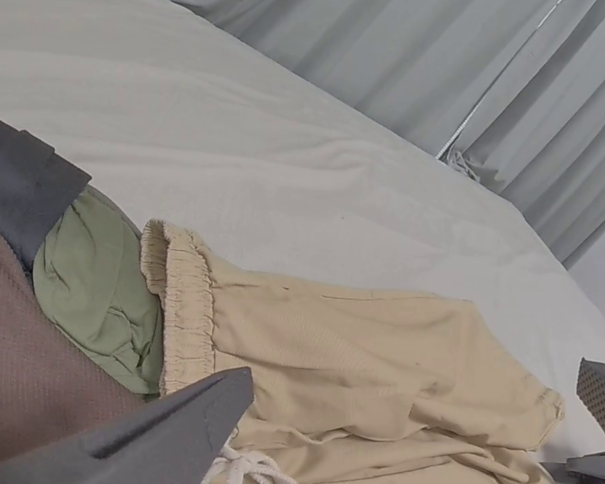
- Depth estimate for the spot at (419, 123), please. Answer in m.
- about 1.205 metres
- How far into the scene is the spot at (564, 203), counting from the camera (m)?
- about 1.466 metres
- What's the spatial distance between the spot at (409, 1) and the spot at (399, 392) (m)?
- about 1.102 metres
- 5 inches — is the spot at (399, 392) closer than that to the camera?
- no
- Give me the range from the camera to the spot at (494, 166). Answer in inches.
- about 51.7 inches
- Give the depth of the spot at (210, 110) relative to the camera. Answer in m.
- about 0.535 metres
